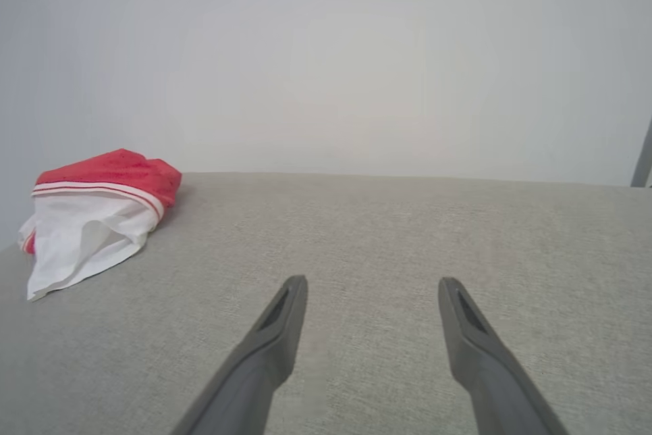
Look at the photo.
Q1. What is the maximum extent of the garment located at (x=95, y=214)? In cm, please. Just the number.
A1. 20.7

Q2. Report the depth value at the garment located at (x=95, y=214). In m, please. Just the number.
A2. 0.360

